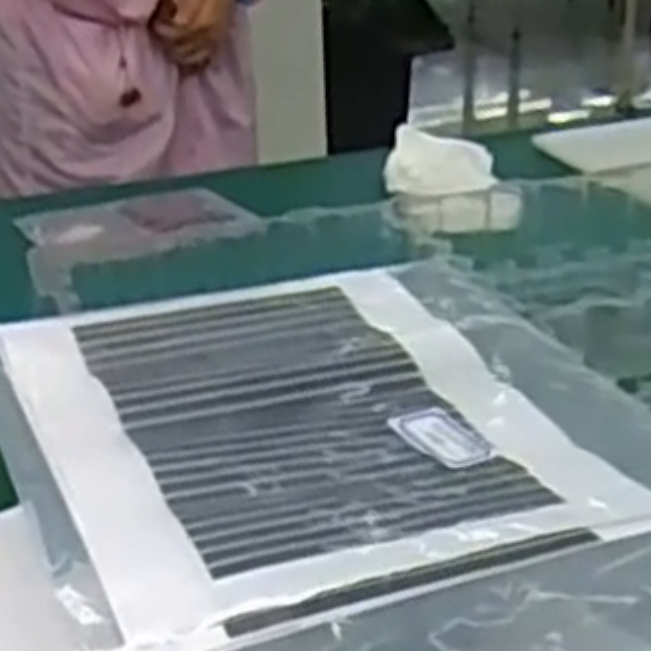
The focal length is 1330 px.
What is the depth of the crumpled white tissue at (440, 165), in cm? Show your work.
Edge pixels: (388, 153), (495, 183)
True size ~ 9.6 cm
Size in pixels = sqrt((495 - 388)**2 + (183 - 153)**2) = 111 px
Distance = focal length * true size / size in pixels = 1330 * 9.6 / 111 = 115.0 cm
